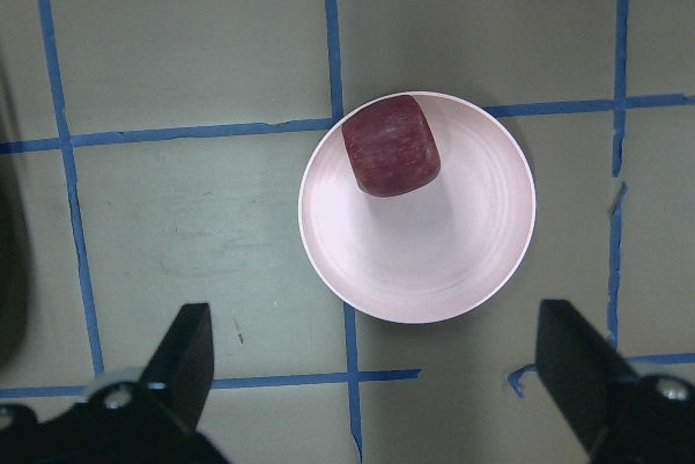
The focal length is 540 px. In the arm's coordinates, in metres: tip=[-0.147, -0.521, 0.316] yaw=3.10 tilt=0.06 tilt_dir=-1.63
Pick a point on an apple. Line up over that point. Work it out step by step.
Apple: pixel (390, 145)
Spot straight below the gripper: (357, 185)
Offset right in the image ≈ 0.024 m
Offset up in the image ≈ 0.031 m
Image right, in the arm's axes = (cos(yaw), sin(yaw)) = (cos(3.10), sin(3.10)) = (-0.999, 0.042)
Image up, in the arm's axes = (-sin(yaw), cos(yaw)) = (-0.042, -0.999)
Move = offset right * image right + offset up * image up = 0.024 * (-0.999, 0.042) + 0.031 * (-0.042, -0.999) = (-0.025, -0.030) m
Target = tip + move = (-0.147, -0.521) + (-0.025, -0.030) = (-0.172, -0.551) m
Length of the move = sqrt((-0.025)^2 + (-0.030)^2) = 0.039 m
Lined up before moving (within 0.02 m)? 0.039 >= 0.02, so no
